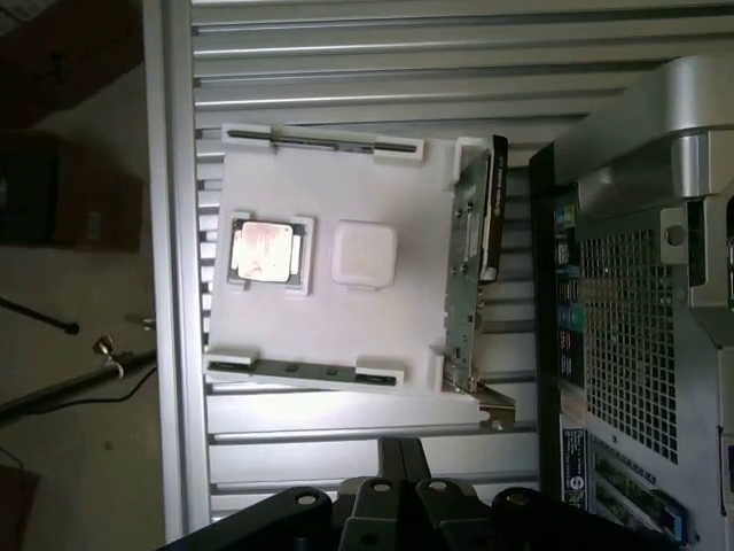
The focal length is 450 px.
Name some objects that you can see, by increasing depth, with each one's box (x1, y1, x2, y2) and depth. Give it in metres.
- white square box: [331, 220, 398, 289]; 0.201 m
- silver computer case: [531, 55, 734, 550]; 0.232 m
- white plastic tray: [206, 126, 462, 394]; 0.344 m
- black tripod: [0, 335, 157, 429]; 0.543 m
- cardboard box: [0, 131, 143, 251]; 0.901 m
- cardboard box: [0, 0, 143, 129]; 1.079 m

